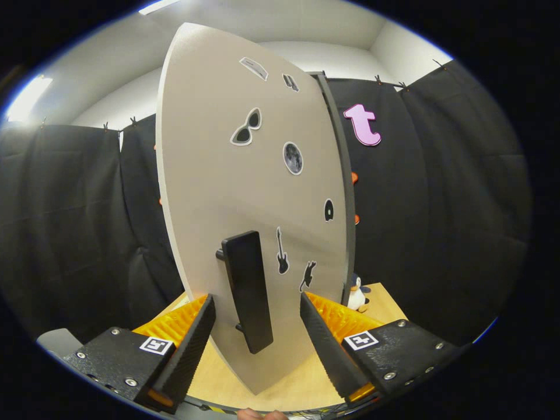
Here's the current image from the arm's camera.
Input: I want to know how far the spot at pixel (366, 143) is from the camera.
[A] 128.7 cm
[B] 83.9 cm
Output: B
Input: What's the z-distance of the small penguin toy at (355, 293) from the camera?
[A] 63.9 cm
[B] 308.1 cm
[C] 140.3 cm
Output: A
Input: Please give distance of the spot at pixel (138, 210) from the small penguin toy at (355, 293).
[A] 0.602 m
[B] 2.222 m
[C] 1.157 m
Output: C
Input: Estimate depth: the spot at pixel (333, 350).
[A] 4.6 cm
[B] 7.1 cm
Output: B
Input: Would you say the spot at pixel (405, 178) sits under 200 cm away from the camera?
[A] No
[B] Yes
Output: B
